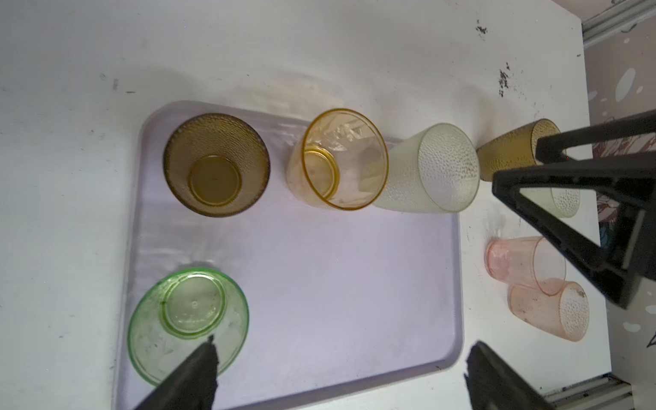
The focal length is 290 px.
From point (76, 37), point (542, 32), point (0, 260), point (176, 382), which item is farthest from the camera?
point (542, 32)

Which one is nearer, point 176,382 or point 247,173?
point 176,382

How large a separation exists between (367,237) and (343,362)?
0.133 meters

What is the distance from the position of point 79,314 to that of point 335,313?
22.6cm

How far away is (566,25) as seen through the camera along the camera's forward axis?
1.923ft

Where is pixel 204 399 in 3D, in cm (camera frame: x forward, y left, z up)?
(9.1, 3.7, -5.4)

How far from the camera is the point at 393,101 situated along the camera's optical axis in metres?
0.386

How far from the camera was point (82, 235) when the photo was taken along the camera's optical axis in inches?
9.79

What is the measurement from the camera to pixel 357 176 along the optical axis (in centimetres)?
30.2

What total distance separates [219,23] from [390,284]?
0.337 meters

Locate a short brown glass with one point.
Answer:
(216, 164)

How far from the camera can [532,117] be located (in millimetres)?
509

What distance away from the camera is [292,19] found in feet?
1.103

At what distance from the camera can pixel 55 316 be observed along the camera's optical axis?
0.786ft

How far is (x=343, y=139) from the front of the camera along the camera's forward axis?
0.962 ft

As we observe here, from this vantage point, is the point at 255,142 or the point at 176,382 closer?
the point at 176,382

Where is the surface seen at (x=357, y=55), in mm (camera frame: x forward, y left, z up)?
(369, -39, 182)

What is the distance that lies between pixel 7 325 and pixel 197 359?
24.8 cm
